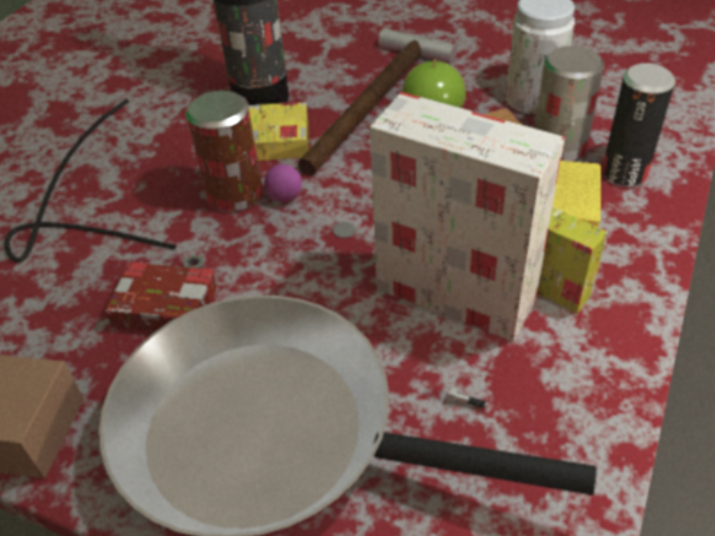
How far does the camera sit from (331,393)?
2.287ft

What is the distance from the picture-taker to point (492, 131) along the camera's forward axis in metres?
0.631

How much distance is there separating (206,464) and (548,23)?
0.619 metres

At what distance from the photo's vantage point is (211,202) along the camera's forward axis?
881 mm

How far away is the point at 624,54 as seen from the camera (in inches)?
42.48

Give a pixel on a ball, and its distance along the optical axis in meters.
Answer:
[283, 183], 0.860 meters

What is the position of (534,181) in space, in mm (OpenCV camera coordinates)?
(137, -67, 593)

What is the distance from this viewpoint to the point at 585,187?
83.2 centimetres

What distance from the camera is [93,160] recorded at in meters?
0.963

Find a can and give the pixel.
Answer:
(225,149)

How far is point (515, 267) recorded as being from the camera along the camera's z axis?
0.664m

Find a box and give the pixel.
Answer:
(158,296)

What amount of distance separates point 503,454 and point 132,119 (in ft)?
2.251

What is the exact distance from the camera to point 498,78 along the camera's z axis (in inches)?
41.31

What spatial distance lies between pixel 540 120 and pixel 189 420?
1.707 ft

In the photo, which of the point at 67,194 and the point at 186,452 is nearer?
the point at 186,452

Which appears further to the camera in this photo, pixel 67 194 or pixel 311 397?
pixel 67 194

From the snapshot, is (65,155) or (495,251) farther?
(65,155)

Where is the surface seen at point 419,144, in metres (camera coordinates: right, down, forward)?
(0.051, -0.101, 0.627)

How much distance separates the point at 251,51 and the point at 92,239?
299mm
